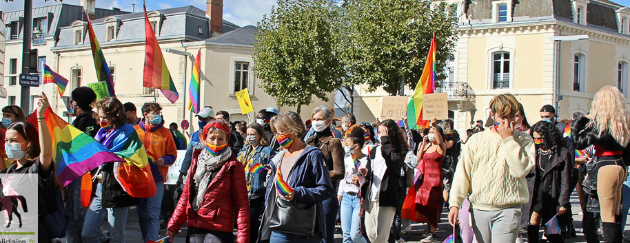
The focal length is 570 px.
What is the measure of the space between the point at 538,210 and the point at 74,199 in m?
4.52

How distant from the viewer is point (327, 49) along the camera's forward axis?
2448 cm

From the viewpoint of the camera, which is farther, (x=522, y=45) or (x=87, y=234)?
(x=522, y=45)

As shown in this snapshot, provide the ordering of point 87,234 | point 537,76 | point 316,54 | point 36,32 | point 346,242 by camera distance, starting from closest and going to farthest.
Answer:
point 87,234 < point 346,242 < point 316,54 < point 537,76 < point 36,32

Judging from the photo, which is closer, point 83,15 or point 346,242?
point 346,242

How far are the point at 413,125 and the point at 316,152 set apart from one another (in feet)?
19.5

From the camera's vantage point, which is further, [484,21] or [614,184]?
[484,21]

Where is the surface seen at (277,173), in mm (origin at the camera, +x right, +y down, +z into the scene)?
(-283, 388, 4299)

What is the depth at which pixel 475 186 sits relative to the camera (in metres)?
4.57

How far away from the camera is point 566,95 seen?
29.6 m

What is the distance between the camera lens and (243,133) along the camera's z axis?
29.8 ft

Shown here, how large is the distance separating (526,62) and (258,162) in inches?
1034

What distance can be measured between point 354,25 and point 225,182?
18.7 m

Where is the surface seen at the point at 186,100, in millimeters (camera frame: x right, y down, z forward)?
(-6828, -1135, 30266)

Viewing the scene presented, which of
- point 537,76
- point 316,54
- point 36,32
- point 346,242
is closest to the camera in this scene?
point 346,242

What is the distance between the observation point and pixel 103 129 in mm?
5344

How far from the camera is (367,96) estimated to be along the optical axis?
33.1 m

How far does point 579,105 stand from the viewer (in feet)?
98.6

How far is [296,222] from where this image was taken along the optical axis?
4.30 meters

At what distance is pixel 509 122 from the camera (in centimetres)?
450

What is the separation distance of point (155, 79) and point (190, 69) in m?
21.7

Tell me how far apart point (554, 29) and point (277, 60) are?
1437 centimetres

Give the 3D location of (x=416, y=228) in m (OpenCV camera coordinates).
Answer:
(1.62, 1.70, 9.16)
